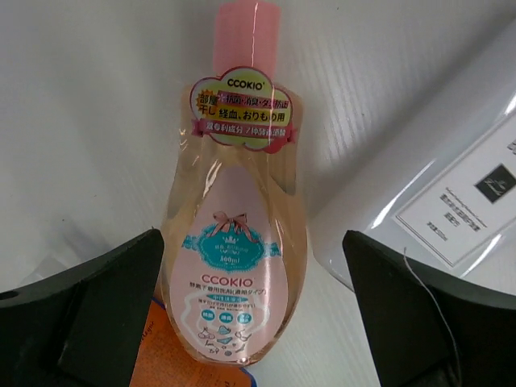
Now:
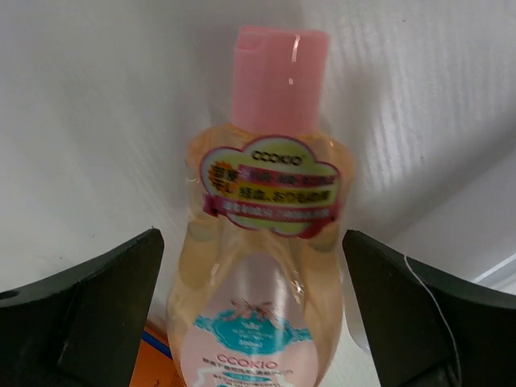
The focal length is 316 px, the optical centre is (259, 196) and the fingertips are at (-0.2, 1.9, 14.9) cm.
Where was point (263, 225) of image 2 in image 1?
[237, 141]
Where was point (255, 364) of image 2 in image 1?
[234, 281]
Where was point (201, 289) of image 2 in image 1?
[188, 211]
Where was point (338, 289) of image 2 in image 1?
[301, 208]
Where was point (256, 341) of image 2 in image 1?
[234, 256]
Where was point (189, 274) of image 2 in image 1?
[178, 201]
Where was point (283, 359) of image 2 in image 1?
[257, 276]
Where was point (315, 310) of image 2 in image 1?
[281, 223]
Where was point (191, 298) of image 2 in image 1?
[180, 222]
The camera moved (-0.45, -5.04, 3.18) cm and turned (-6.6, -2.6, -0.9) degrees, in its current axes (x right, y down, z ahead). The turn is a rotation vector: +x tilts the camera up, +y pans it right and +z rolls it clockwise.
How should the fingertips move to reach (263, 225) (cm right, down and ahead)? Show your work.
Same point in image 1: (237, 141)
Lens distortion: small
Corrected for the turn = (237, 141) rotated by (6.6, 2.6, 0.9) degrees = (252, 102)
Disparity in y = 102 - 225 = -123 px
Pixels from centre = 102 - 196 = -94 px
Depth = (focal length · move down - pixels from centre · move ahead) / disparity = (316 · (-5.04) - (-94) · 3.18) / (-123) = (-1592.64 - (-298.92)) / (-123) = -1293.72 / (-123) = 10.5 cm
Right of the camera = (x - centre x) · depth / focal length = (263 - 259) · 10.5 / 316 = 0.1 cm
Down from the camera = (y - centre y) · depth / focal length = (225 - 196) · 10.5 / 316 = 1.0 cm
Offset = (right, down, depth) - fingertips = (0.1, 1.0, 10.5) - (-0.2, 1.9, 14.9) = (0.3, -0.9, -4.4) cm
Between the fingers? no
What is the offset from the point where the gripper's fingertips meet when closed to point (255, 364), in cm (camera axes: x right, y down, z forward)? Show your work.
Same point in image 1: (234, 281)
Lens distortion: small
Corrected for the turn = (234, 281) rotated by (6.6, 2.6, 0.9) degrees = (248, 243)
Disparity in y = 243 - 364 = -121 px
Pixels from centre = 243 - 196 = 47 px
Depth = (focal length · move down - pixels from centre · move ahead) / disparity = (316 · (-5.04) - 47 · 3.18) / (-121) = (-1592.64 - 149.46) / (-121) = -1742.1 / (-121) = 14.4 cm
Right of the camera = (x - centre x) · depth / focal length = (255 - 259) · 14.4 / 316 = -0.2 cm
Down from the camera = (y - centre y) · depth / focal length = (364 - 196) · 14.4 / 316 = 7.7 cm
Offset = (right, down, depth) - fingertips = (-0.2, 7.7, 14.4) - (-0.2, 1.9, 14.9) = (0.0, 5.8, -0.5) cm
Between the fingers? no
